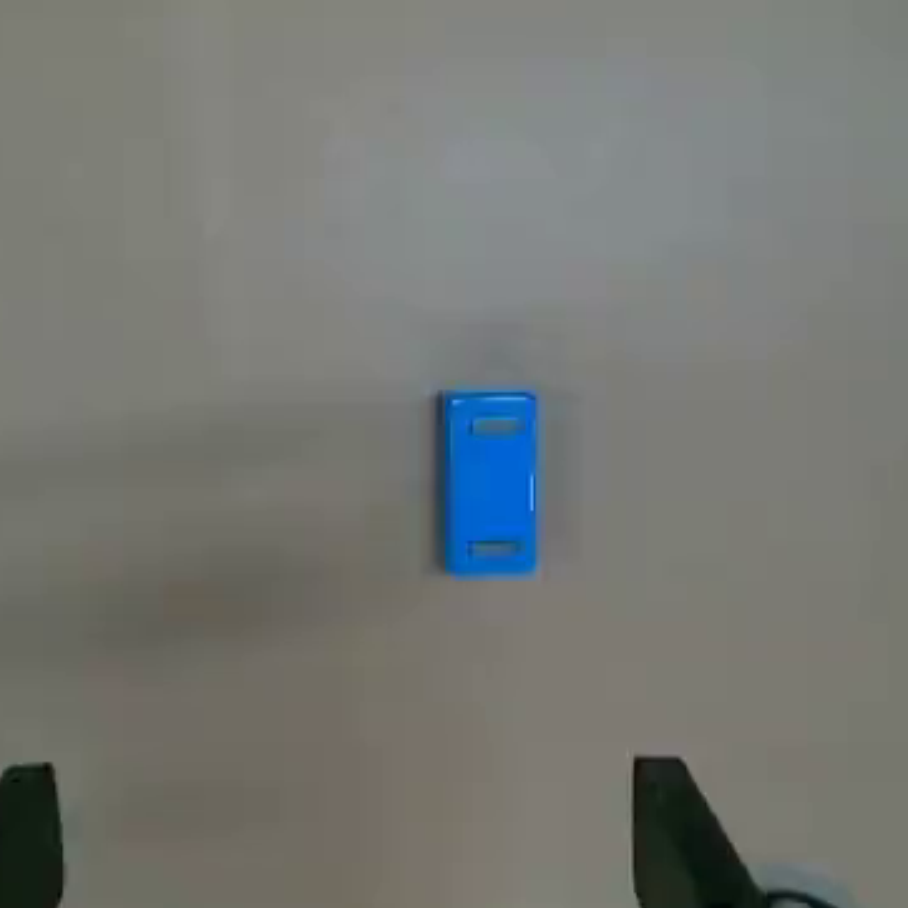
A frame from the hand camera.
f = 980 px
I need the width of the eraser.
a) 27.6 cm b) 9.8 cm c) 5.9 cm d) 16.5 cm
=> c) 5.9 cm
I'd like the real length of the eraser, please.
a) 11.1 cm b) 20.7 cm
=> a) 11.1 cm
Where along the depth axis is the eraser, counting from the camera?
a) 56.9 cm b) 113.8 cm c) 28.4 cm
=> a) 56.9 cm
